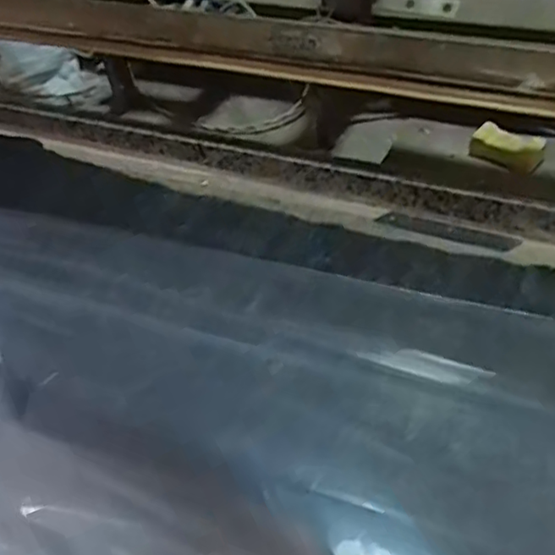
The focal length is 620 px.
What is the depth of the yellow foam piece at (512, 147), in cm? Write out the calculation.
Opposite edges: (471, 137), (543, 159)
Actual size ≈ 5.5 cm
Size in pixels = sqrt((543 - 471)^2 + (159 - 137)^2) = 75 px
Depth = focal length * actual size / size in pixels = 620 * 5.5 / 75 = 45.5 cm
